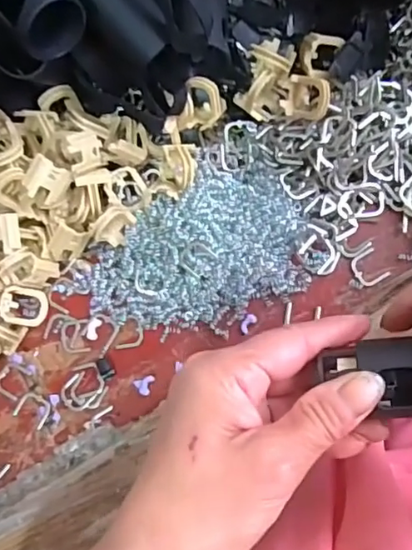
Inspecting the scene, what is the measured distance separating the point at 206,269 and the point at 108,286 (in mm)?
59

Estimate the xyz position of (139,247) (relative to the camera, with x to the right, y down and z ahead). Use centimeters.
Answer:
(-3.6, -1.5, 30.6)

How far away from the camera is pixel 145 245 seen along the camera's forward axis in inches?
11.99

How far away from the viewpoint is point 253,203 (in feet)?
0.982

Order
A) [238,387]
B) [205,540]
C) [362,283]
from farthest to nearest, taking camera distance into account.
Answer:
[362,283], [238,387], [205,540]

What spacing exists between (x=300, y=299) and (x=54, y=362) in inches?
5.69

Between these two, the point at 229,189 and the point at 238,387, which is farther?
the point at 229,189

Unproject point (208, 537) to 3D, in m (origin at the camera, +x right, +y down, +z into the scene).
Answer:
(0.001, 0.082, 0.164)

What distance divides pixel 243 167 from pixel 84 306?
0.121 metres

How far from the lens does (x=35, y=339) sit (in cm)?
32.0

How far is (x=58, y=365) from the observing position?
0.315 m

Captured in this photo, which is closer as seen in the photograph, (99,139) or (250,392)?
(250,392)

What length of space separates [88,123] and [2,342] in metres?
0.127

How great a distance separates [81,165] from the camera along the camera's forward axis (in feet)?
0.963

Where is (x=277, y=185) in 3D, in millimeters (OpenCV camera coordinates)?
(40, -49, 302)

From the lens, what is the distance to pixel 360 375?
0.186 meters

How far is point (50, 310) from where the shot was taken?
32.1 centimetres

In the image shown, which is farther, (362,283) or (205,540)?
(362,283)

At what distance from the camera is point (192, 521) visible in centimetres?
16.5

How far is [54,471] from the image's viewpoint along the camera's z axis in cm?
30.2

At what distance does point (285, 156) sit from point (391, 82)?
0.068 metres

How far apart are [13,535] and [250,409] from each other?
177 mm

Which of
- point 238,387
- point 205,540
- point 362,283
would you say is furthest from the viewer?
point 362,283
